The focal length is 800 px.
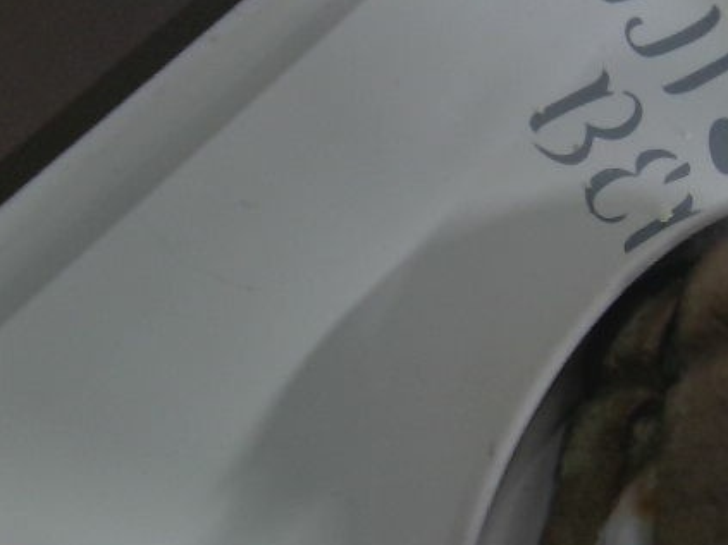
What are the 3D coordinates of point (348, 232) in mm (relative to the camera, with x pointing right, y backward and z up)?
(-3, -173, 9)

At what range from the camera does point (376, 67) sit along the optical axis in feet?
0.570

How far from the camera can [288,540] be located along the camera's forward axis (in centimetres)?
17.0

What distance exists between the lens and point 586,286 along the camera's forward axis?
0.195m

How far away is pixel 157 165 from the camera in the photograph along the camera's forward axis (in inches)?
6.19

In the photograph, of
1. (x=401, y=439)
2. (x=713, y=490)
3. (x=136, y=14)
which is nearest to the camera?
(x=713, y=490)

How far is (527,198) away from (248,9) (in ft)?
0.250

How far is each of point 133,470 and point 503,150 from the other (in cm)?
10.7

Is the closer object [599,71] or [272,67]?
[272,67]

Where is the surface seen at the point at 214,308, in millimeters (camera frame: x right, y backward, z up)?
(-30, -163, -7)

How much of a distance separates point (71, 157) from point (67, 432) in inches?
2.07

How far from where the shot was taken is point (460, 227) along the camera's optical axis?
182 mm

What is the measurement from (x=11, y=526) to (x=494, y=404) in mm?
105

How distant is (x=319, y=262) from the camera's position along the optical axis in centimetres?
17.1

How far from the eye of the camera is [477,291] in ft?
0.605

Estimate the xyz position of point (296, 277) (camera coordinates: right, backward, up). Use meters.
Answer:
(-0.014, -0.169, -0.001)

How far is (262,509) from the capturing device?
0.550ft

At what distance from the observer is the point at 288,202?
0.168m

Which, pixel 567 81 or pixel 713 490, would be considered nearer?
pixel 713 490

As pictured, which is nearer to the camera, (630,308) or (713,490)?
(713,490)

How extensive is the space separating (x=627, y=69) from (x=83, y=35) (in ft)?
0.416

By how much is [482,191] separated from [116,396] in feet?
0.300

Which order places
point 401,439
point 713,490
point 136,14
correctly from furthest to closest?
point 401,439, point 136,14, point 713,490
